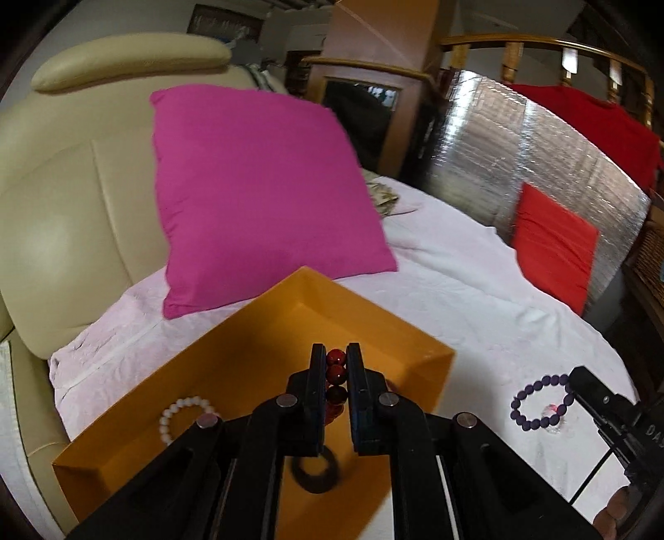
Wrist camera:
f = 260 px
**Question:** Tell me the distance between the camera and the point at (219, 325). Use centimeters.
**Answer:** That's 21.8cm.

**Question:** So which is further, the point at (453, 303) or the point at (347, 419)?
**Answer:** Probably the point at (453, 303).

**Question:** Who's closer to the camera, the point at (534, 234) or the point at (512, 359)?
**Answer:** Going with the point at (512, 359).

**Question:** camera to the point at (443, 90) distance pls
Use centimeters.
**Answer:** It's about 68.9cm away.

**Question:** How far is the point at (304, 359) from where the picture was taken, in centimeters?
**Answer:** The camera is 27.3cm from the point at (304, 359).

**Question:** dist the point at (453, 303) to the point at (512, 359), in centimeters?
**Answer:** ~15.0cm

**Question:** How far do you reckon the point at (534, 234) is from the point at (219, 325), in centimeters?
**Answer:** Best guess: 94.7cm.

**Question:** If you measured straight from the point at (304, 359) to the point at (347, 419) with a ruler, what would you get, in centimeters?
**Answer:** About 8.3cm, straight-line.

